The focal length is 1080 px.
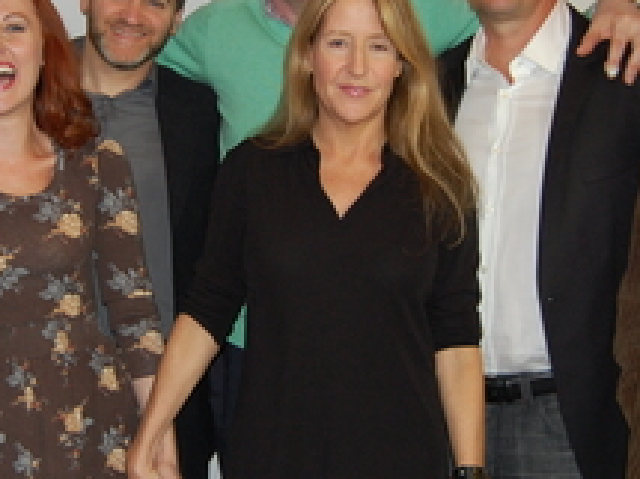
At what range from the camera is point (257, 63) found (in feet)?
8.36

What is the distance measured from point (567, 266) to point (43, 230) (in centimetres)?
103

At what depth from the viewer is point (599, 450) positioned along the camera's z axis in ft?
7.39

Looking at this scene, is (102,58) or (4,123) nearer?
(4,123)

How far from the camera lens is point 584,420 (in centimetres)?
223

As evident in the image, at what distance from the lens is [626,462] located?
7.50 ft

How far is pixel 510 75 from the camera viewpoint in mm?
2330

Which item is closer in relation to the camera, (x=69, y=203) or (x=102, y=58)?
(x=69, y=203)

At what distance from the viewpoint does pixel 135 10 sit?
7.73 ft

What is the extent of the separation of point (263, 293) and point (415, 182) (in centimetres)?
36

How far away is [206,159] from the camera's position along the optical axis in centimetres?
245

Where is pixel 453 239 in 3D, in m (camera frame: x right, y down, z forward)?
(0.25, 0.00, 2.07)

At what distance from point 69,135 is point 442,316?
0.80 meters

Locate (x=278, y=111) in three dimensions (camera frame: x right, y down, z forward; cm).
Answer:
(-9, -26, 219)

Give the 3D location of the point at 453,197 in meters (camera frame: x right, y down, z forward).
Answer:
(0.25, -0.08, 2.07)

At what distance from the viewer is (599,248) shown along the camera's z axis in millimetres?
2237

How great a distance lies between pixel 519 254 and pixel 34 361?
3.28 ft

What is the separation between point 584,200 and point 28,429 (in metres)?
1.18

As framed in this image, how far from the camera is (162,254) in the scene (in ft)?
7.99

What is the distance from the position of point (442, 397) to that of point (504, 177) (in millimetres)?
485
